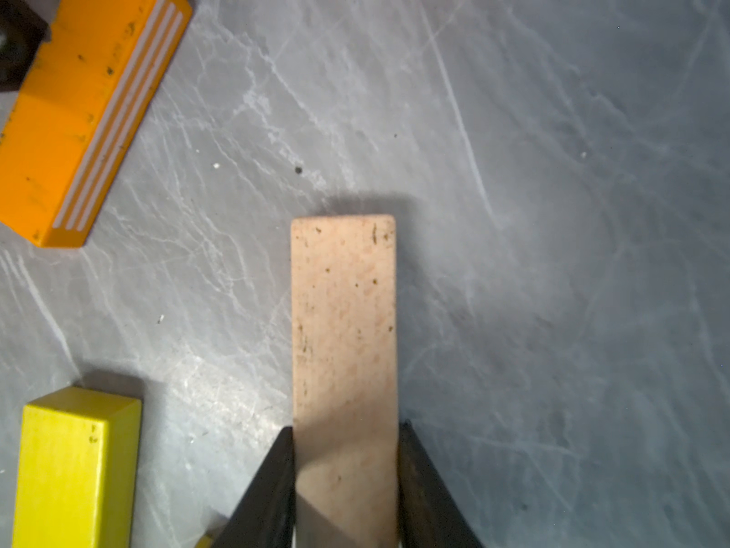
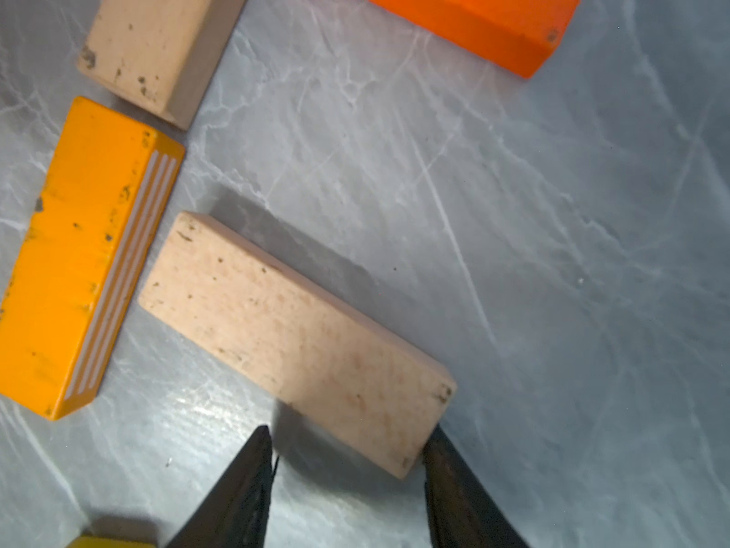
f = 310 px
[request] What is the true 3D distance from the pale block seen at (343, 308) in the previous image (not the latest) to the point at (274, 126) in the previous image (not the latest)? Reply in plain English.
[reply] Roughly 0.060 m.
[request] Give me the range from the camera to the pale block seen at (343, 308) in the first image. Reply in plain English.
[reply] Approximately 0.083 m.
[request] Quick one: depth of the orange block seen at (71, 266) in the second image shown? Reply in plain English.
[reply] It's 0.085 m away.
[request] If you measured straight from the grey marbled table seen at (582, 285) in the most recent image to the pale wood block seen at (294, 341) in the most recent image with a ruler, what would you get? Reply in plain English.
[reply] Roughly 0.088 m.
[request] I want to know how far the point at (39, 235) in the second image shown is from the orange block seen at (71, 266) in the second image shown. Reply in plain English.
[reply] Looks like 0.013 m.
